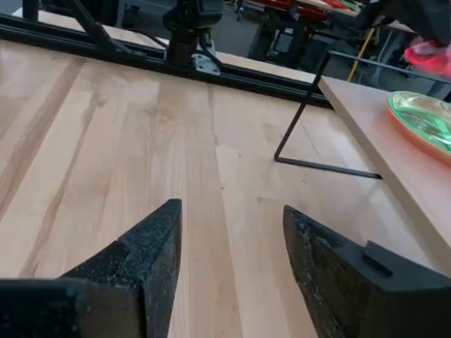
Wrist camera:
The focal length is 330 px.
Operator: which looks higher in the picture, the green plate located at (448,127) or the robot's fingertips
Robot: In the picture, the green plate located at (448,127) appears higher than the robot's fingertips.
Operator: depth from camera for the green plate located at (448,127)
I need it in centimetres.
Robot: Maybe 37.3 centimetres.
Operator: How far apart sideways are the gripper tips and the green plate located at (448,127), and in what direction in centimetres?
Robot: 27.6 centimetres to the right, approximately.
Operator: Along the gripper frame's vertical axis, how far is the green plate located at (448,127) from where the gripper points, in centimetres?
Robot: The gripper should go 4.9 centimetres down.
